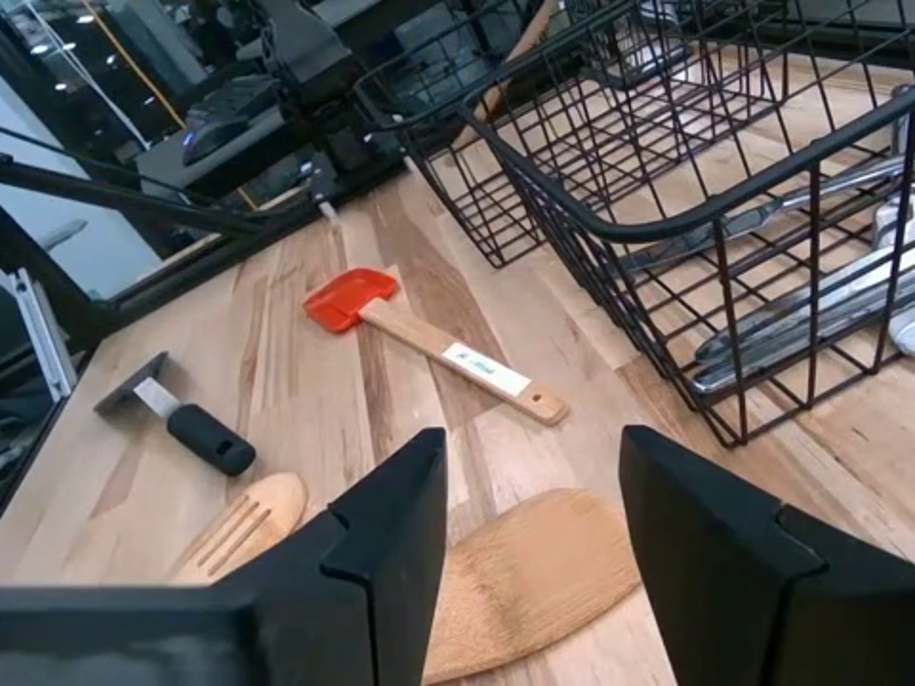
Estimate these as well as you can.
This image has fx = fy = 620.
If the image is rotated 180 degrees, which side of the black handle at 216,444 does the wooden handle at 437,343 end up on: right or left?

left

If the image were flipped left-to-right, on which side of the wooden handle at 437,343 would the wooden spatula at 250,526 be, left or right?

right

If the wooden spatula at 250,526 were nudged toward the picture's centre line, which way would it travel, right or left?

right

